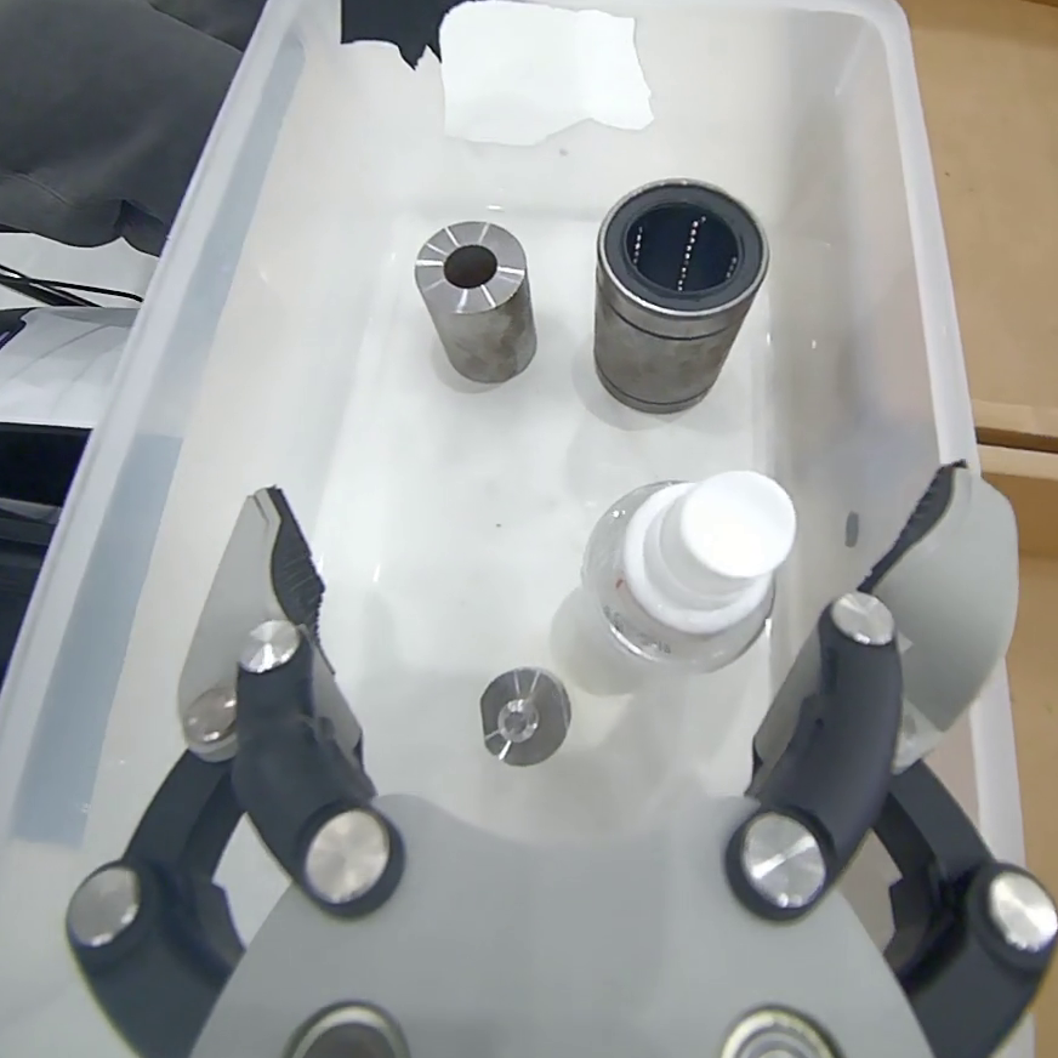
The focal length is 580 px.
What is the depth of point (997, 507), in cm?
8.9
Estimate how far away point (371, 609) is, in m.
0.208
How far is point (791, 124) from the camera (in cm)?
21.2
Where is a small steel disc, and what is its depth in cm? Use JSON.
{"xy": [522, 716], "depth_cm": 15.6}
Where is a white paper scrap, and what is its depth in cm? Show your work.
Pixel: (547, 79)
Opposite edges: (442, 76), (642, 69)
Size in the image = √((642 - 442)² + (76 - 69)²) = 200 px
True size ≈ 7.3 cm
Depth = focal length · true size / size in the image = 580 · 7.3 / 200 = 21.2 cm
